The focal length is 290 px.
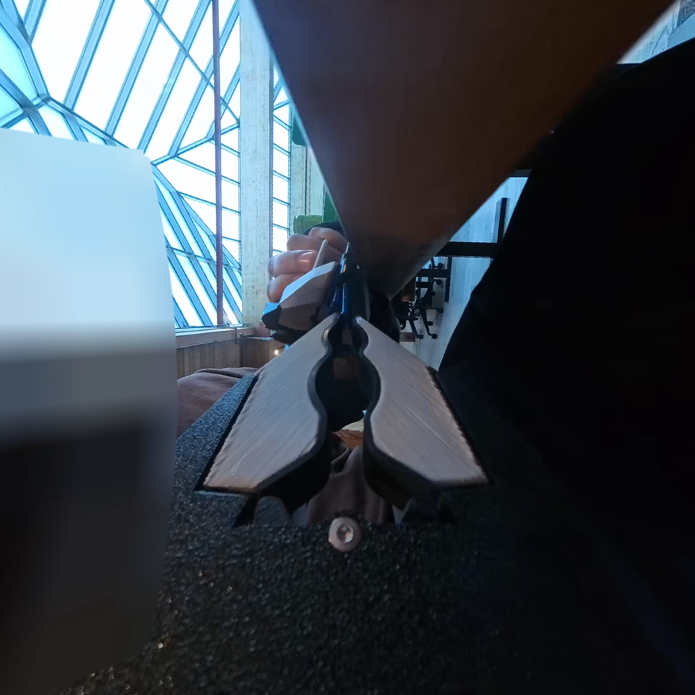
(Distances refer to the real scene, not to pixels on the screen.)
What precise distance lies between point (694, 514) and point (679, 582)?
0.040 m

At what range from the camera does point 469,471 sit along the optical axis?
0.067 metres

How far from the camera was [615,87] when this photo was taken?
8.52 inches

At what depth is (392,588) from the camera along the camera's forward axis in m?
0.045

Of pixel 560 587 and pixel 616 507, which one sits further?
pixel 616 507

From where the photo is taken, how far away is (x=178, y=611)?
0.043m

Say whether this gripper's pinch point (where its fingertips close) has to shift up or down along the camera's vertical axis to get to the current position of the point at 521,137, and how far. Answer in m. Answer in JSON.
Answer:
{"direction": "up", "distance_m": 0.019}

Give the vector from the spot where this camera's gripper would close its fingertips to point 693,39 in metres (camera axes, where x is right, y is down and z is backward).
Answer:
(0.220, -0.181, -0.033)

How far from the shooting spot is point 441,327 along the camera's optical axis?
3.198m

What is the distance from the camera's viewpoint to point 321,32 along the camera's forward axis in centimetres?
3.6

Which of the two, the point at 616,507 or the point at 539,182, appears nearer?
the point at 616,507

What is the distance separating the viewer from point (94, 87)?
4.812 m

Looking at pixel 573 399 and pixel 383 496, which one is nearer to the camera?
pixel 383 496

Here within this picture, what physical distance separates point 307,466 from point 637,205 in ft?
0.803

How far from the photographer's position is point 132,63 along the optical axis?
4.999 m

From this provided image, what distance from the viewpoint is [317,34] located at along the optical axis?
0.036 metres

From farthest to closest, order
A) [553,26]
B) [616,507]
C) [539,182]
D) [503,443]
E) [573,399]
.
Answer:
[539,182]
[573,399]
[616,507]
[503,443]
[553,26]

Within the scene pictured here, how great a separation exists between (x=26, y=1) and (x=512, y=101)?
7348mm

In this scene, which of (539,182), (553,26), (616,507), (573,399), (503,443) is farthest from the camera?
(539,182)

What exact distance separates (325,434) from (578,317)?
0.680ft

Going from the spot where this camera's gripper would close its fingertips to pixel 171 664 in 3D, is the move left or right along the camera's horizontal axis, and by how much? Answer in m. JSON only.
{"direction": "left", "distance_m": 0.023}

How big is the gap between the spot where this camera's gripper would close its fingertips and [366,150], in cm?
10.2

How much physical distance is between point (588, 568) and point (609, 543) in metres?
0.115

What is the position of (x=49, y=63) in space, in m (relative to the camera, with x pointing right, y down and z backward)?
(-4.368, -4.172, -4.278)

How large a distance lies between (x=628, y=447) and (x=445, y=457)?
152mm

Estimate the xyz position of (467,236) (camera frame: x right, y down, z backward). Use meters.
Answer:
(0.879, -0.810, -2.130)

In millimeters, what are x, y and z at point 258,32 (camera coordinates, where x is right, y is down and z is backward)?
(-1438, -5121, -4739)
